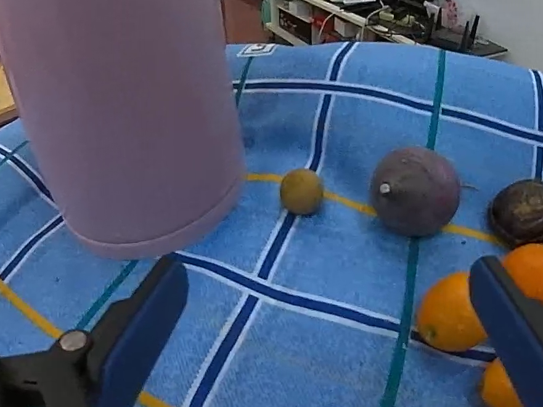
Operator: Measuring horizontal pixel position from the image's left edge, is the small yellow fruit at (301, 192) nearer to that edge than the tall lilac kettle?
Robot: No
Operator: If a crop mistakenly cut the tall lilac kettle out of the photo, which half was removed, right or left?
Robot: Left
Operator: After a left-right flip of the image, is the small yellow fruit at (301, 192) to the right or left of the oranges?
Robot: Right
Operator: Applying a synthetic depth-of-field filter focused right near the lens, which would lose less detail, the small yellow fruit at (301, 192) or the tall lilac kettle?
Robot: The tall lilac kettle
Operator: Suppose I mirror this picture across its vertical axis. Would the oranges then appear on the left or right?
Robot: Left
